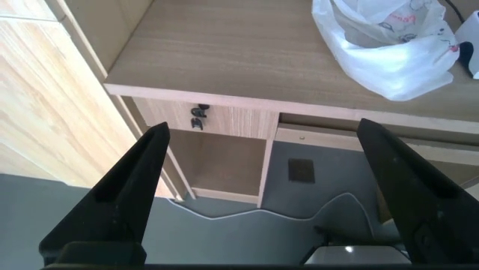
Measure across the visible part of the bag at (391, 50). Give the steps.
Real size ≈ 20.7 cm
Edge pixels: (331, 50), (458, 50)
Apparent size = 458 - 331 = 127 px
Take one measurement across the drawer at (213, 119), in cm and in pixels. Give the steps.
Real size ≈ 27.8 cm
Edge pixels: (140, 111), (276, 126)
Apparent size = √((276 - 140)² + (126 - 111)²) = 137 px
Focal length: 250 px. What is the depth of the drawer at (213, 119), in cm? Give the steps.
Distance from the camera = focal length · real size / apparent size = 250 · 27.8 / 137 = 50.7 cm
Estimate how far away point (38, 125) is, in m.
0.59
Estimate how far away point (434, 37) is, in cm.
37.9
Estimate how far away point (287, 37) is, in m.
0.50
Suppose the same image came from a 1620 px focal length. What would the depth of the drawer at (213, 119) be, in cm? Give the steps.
Distance from the camera = focal length · real size / apparent size = 1620 · 27.8 / 137 = 328.7 cm
